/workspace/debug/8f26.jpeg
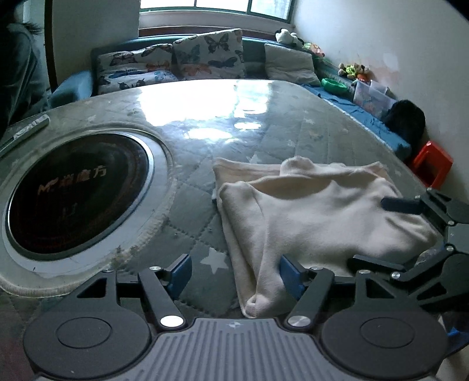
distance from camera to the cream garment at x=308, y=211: 209 mm
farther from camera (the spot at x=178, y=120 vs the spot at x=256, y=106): The spot at x=256, y=106
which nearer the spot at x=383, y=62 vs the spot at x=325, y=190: The spot at x=325, y=190
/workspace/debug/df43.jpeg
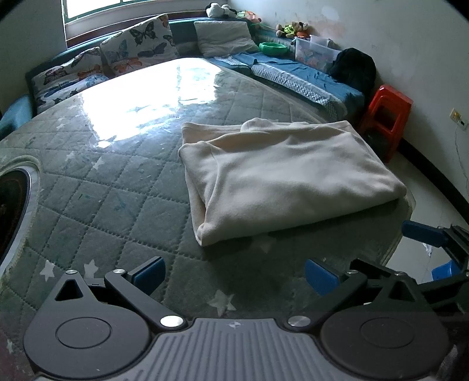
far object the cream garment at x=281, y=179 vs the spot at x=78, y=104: The spot at x=78, y=104
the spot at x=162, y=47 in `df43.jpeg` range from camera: 1406 mm
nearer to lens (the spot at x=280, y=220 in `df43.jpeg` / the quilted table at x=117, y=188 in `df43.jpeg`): The spot at x=280, y=220 in `df43.jpeg`
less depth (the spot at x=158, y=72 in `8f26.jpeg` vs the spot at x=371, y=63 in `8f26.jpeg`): The spot at x=158, y=72 in `8f26.jpeg`
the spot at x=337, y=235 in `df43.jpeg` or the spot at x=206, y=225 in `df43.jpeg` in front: The spot at x=206, y=225 in `df43.jpeg`
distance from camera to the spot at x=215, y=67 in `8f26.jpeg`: 1553 mm
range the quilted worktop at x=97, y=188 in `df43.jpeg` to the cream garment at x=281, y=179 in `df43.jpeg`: 209 mm
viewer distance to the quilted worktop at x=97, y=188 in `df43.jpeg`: 221 mm
